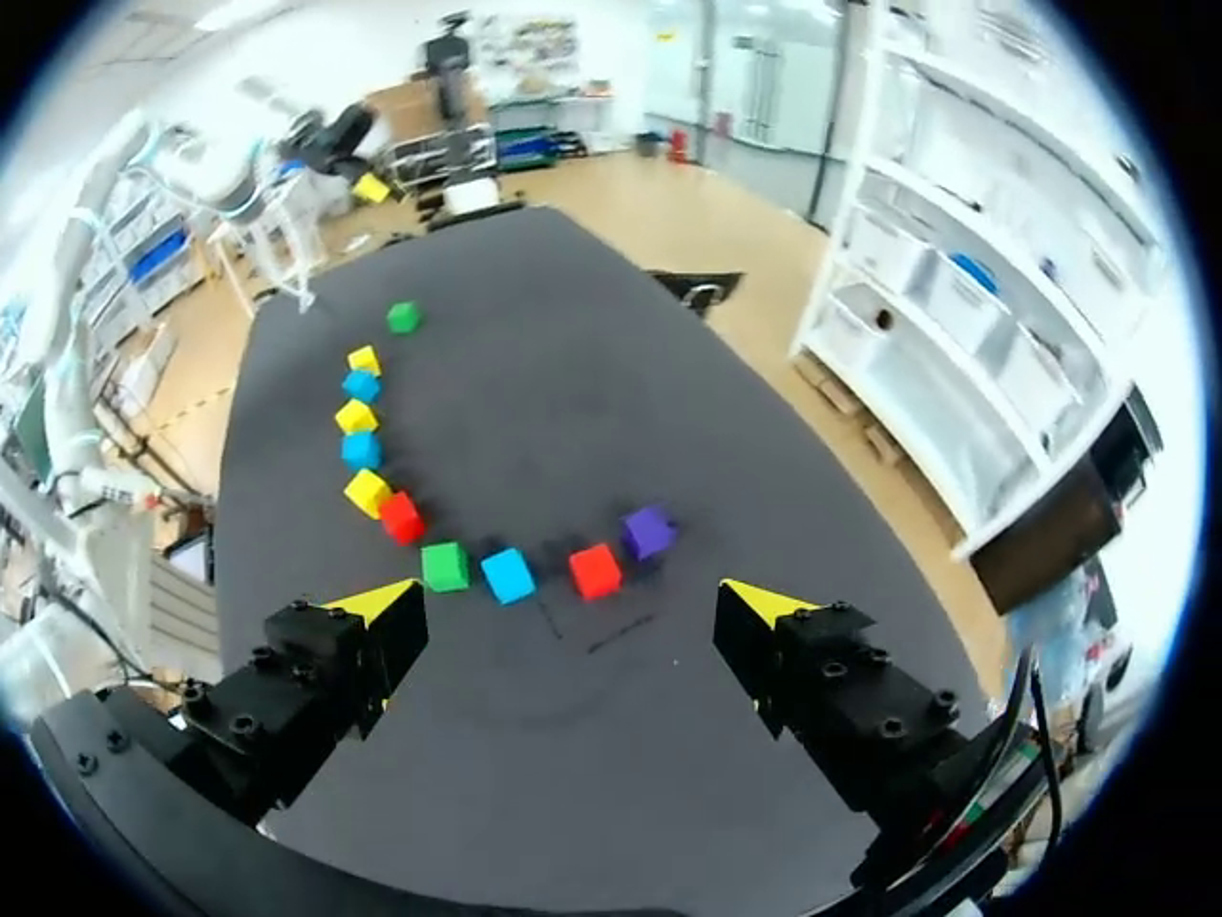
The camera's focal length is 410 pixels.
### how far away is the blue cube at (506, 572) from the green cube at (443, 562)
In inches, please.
2.0 in

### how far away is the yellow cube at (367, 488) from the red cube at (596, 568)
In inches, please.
8.5 in

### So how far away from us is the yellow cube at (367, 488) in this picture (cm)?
32.6 cm

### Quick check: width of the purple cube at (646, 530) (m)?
0.037 m

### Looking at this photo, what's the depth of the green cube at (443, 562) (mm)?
288 mm

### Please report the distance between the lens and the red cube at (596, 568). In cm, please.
28.9 cm

